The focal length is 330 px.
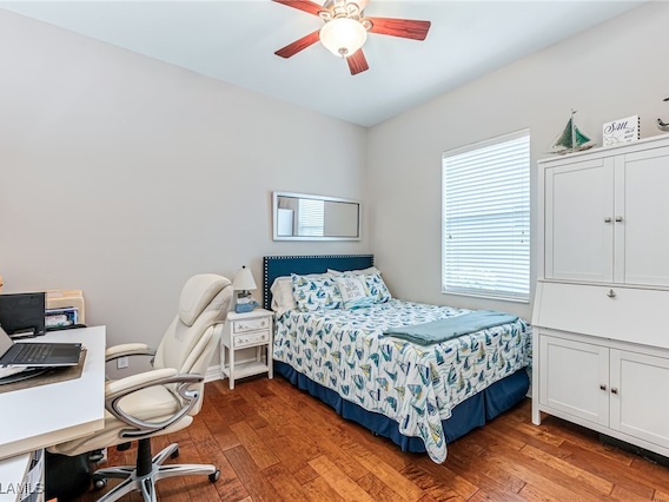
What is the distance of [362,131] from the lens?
4345 mm

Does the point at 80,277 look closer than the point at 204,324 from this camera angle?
No

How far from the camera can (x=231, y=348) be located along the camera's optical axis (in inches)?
115

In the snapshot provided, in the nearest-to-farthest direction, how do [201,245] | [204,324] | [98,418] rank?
[98,418] → [204,324] → [201,245]

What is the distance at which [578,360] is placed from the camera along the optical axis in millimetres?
2085

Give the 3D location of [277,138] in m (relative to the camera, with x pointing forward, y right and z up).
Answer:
(3.56, -0.62, 1.22)

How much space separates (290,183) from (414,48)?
177 centimetres

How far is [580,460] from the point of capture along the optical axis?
190cm

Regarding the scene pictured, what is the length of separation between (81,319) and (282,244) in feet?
6.06

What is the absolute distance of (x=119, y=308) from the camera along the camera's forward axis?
106 inches

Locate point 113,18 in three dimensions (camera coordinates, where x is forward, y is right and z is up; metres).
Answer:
(2.36, -1.58, 1.67)

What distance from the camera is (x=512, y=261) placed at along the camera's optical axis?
291 cm

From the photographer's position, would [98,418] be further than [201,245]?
No

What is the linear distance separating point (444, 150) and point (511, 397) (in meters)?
2.39

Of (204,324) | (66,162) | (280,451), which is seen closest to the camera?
(204,324)

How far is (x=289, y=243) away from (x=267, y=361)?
1.26 meters

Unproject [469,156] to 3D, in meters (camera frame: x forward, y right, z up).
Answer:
(3.23, 1.35, 0.95)

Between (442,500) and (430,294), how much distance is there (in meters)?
2.17

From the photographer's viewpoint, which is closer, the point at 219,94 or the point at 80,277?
the point at 80,277

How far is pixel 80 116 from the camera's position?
255 centimetres

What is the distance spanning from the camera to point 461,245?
131 inches

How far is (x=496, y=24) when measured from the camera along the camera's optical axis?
2.34 meters

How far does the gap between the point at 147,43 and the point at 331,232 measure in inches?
96.7
